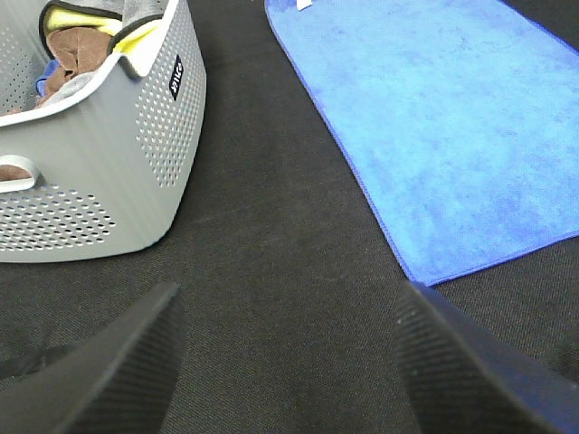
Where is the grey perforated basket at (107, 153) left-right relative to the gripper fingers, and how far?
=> 13.8 cm left
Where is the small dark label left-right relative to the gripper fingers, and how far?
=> 11.2 cm left
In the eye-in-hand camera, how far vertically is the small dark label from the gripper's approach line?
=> 2.8 cm up
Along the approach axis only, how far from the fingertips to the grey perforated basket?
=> around 24.2 cm
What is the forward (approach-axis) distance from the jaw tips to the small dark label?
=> around 39.6 cm
